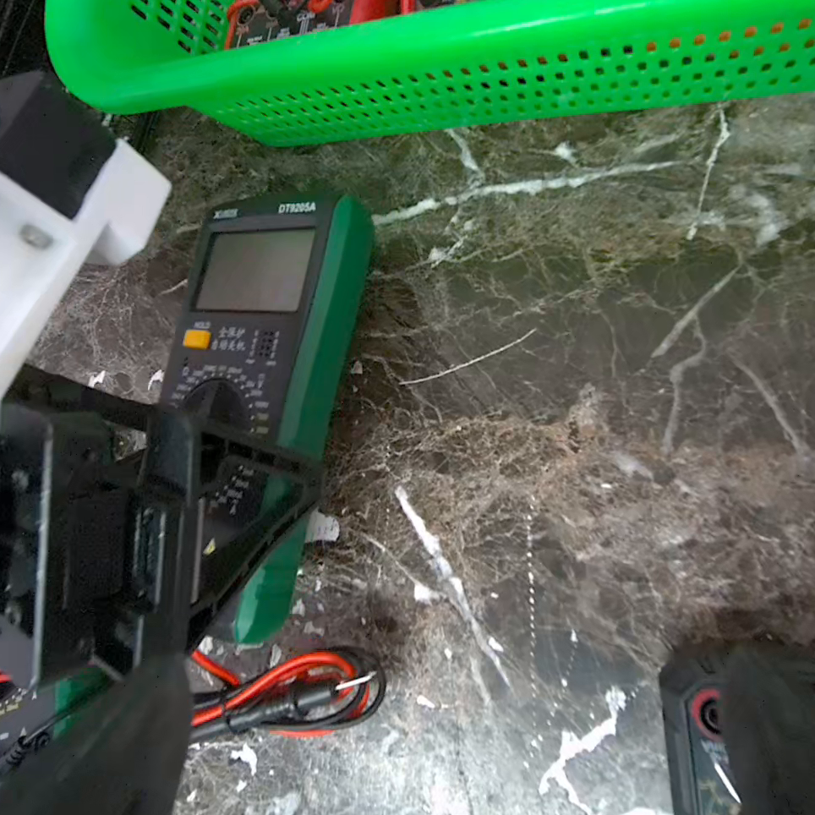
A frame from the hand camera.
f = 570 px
Operator: If you had to point to where the bright green basket @ (x=569, y=41) isn't, would you point right or left of centre?
1: left
2: right
Robot: 1
Operator: If the black multimeter @ (x=281, y=255) slid a bit leftward in the camera's view, would the room between it and the gripper become smaller or larger?
1: larger
2: smaller
Robot: 1
Operator: In a selfie-style mirrored version of this photo, is the black multimeter @ (x=281, y=255) on the left side?
1: no
2: yes
Robot: 1
